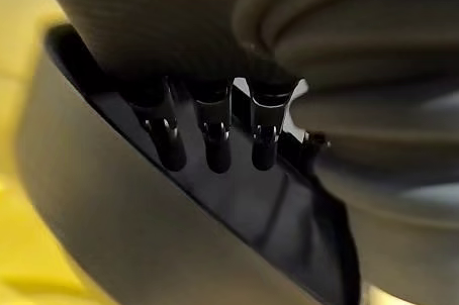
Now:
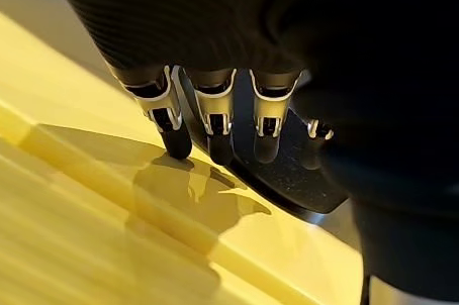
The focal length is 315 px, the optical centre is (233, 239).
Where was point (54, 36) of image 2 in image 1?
out of view
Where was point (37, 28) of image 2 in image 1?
out of view
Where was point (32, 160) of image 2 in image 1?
out of view
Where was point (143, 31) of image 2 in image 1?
on the gripper
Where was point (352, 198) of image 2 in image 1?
on the gripper
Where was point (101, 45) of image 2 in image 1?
on the gripper
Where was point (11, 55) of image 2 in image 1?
out of view
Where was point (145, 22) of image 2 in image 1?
on the gripper
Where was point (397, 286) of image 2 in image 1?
on the gripper
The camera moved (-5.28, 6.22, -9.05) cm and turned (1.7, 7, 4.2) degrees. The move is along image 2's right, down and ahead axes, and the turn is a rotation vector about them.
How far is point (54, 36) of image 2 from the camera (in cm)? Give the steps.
Match in image 1: out of view, so can't triangulate
Estimated depth: about 17.4 cm
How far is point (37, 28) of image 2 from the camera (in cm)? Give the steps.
Match in image 1: out of view, so can't triangulate
Estimated depth: about 16.9 cm
